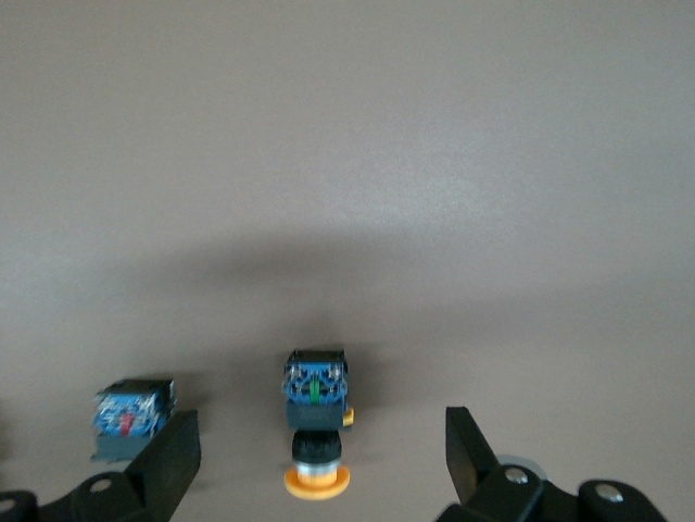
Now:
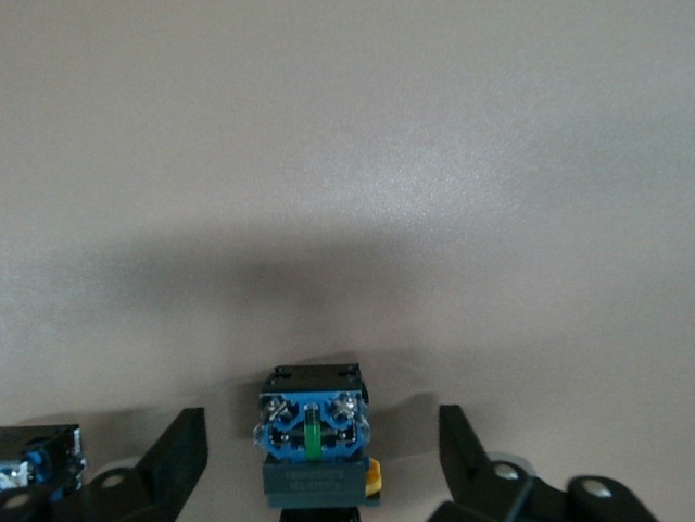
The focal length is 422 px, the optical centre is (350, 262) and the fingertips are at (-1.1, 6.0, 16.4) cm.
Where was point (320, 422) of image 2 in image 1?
[319, 381]
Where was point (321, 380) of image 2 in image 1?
[321, 357]
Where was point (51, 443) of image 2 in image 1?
[161, 388]
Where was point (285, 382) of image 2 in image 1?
[299, 358]
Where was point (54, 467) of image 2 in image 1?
[164, 401]
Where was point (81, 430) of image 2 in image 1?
[174, 383]
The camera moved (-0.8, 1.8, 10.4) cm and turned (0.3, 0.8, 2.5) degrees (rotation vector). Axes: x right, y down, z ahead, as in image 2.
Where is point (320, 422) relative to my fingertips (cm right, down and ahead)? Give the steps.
In image 1: (319, 381)
Lens distortion: small
Without the rotation = (319, 381) rotated by (-0.3, -0.8, -2.5) degrees = (318, 385)
Shift in y = 385 - 422 = -37 px
Pixels from centre = 385 - 262 = 123 px
Depth = (focal length * move down - pixels from centre * move ahead) / shift = (422 * 1.8 - 123 * 10.4) / (-37) = (759.6 - 1279.2) / (-37) = -519.6 / (-37) = 14.0 cm
Right of the camera = (x - centre x) * depth / focal length = (320 - 350) * 14.0 / 422 = -1.0 cm
Down from the camera = (y - centre y) * depth / focal length = (422 - 262) * 14.0 / 422 = 5.3 cm
Offset = (right, down, depth) - fingertips = (-1.0, 5.3, 14.0) - (-1.1, 6.0, 16.4) = (0.1, -0.7, -2.4) cm
Between the fingers? yes
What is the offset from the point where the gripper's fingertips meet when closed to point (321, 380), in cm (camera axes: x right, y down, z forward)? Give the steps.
In image 1: (321, 357)
Lens distortion: small
Without the rotation = (321, 357) rotated by (-0.3, -0.8, -2.5) degrees = (319, 361)
Shift in y = 361 - 380 = -19 px
Pixels from centre = 361 - 262 = 99 px
Depth = (focal length * move down - pixels from centre * move ahead) / shift = (422 * 1.8 - 99 * 10.4) / (-19) = (759.6 - 1029.6) / (-19) = -270 / (-19) = 14.2 cm
Right of the camera = (x - centre x) * depth / focal length = (321 - 350) * 14.2 / 422 = -1.0 cm
Down from the camera = (y - centre y) * depth / focal length = (380 - 262) * 14.2 / 422 = 4.0 cm
Offset = (right, down, depth) - fingertips = (-1.0, 4.0, 14.2) - (-1.1, 6.0, 16.4) = (0.1, -2.0, -2.2) cm
Between the fingers? no
